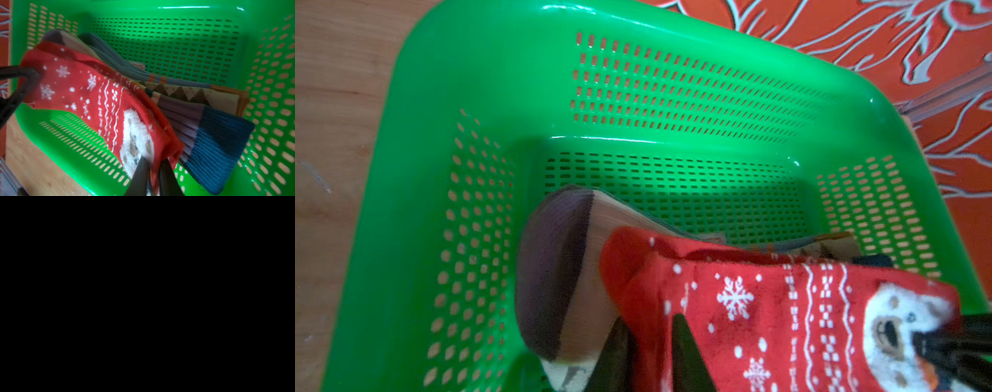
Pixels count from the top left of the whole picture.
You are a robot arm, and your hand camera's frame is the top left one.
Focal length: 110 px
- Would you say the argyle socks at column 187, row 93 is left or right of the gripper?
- Right
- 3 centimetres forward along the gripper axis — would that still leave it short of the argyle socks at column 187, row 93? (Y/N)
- Y
